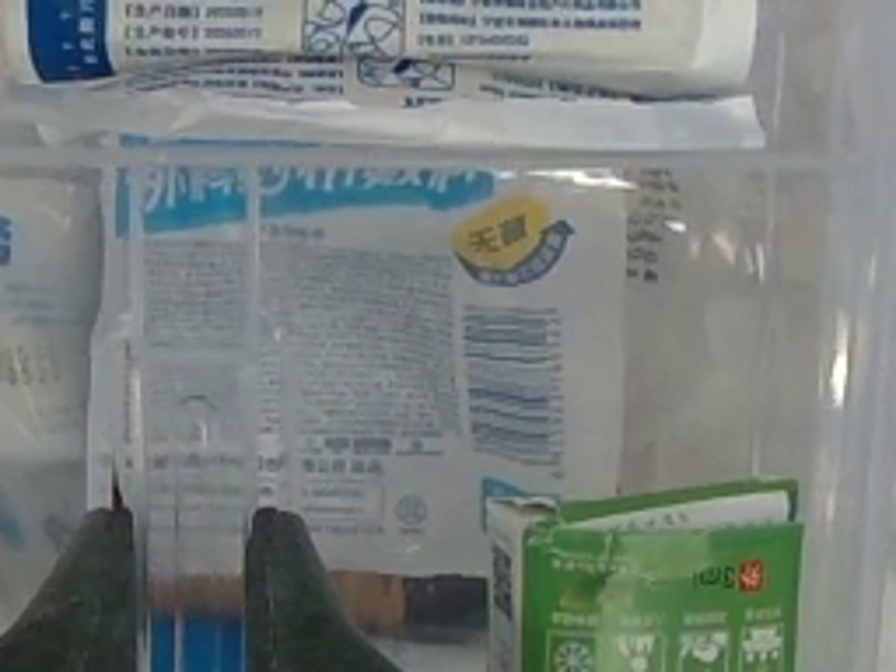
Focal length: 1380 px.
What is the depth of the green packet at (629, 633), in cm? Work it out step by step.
Actual size ≈ 3.7 cm
Edge pixels: (491, 633), (796, 633)
Size in pixels = 796 - 491 = 305 px
Distance = focal length × actual size / size in pixels = 1380 × 3.7 / 305 = 16.7 cm
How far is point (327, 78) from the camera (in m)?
0.153
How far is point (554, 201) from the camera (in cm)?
21.6
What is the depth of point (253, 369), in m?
0.241
